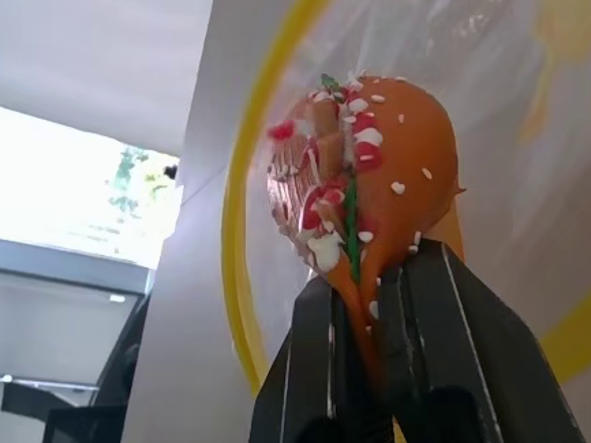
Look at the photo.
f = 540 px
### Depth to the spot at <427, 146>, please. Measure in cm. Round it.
9 cm

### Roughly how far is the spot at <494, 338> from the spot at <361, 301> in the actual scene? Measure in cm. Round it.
2 cm

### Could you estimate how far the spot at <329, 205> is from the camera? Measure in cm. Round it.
8 cm

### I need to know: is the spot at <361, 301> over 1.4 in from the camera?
yes

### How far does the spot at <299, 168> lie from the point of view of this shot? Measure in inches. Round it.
4 in

